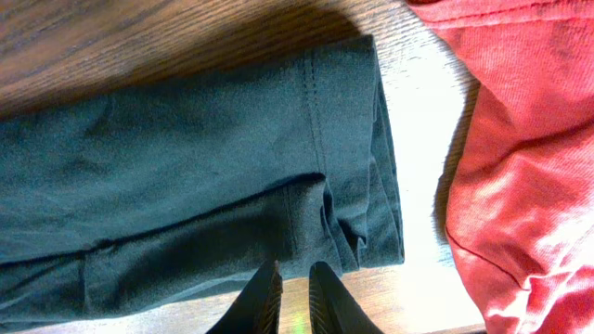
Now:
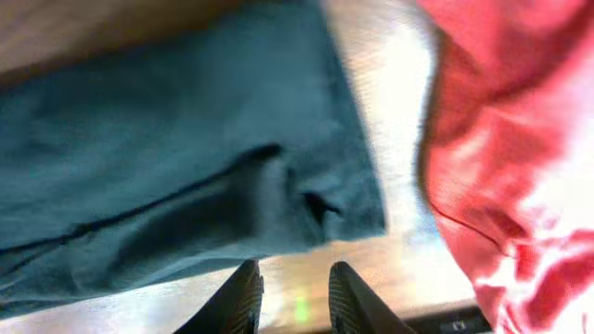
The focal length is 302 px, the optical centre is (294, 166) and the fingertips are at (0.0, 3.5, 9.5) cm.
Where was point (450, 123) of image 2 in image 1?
[476, 164]
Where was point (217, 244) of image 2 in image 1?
[251, 266]
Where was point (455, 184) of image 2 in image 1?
[475, 219]
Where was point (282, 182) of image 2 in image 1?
[321, 207]
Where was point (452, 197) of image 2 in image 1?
[471, 231]
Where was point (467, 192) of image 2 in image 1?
[486, 227]
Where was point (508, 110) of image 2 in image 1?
[534, 158]
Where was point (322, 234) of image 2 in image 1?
[355, 259]
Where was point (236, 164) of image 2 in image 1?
[274, 189]
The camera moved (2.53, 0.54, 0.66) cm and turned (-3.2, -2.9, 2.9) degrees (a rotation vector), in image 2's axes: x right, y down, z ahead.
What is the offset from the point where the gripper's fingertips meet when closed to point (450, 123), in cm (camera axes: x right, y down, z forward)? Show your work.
Same point in image 1: (476, 164)
Lens distortion: small
With the camera's turn undone = (476, 164) rotated by (3.2, 2.9, -2.9) degrees = (497, 137)
Parallax in x = 497 - 450 = 47 px
Pixels from centre = 497 - 294 = 203 px
Depth = (focal length * move right - pixels from centre * move ahead) / parallax = (302 * 2.53 - 203 * 0.66) / 47 = (764.06 - 133.98) / 47 = 630.08 / 47 = 13.4 cm
Right of the camera = (x - centre x) * depth / focal length = (450 - 294) * 13.4 / 302 = 6.9 cm
Down from the camera = (y - centre y) * depth / focal length = (123 - 166) * 13.4 / 302 = -1.9 cm
From the fingertips = (right, down, depth) - fingertips = (6.9, -1.9, 13.4) - (0.0, 3.5, 9.5) = (6.9, -5.4, 3.9) cm
Is that point where the fingertips would close? no
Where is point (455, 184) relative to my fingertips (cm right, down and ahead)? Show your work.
Same point in image 1: (475, 219)
Lens distortion: small
With the camera's turn undone = (475, 219) rotated by (3.2, 2.9, -2.9) degrees = (497, 193)
Parallax in x = 497 - 455 = 42 px
Pixels from centre = 497 - 294 = 203 px
Depth = (focal length * move right - pixels from centre * move ahead) / parallax = (302 * 2.53 - 203 * 0.66) / 42 = (764.06 - 133.98) / 42 = 630.08 / 42 = 15.0 cm
Right of the camera = (x - centre x) * depth / focal length = (455 - 294) * 15.0 / 302 = 8.0 cm
Down from the camera = (y - centre y) * depth / focal length = (184 - 166) * 15.0 / 302 = 0.9 cm
From the fingertips = (right, down, depth) - fingertips = (8.0, 0.9, 15.0) - (0.0, 3.5, 9.5) = (8.0, -2.6, 5.5) cm
Is that point where the fingertips would close? no
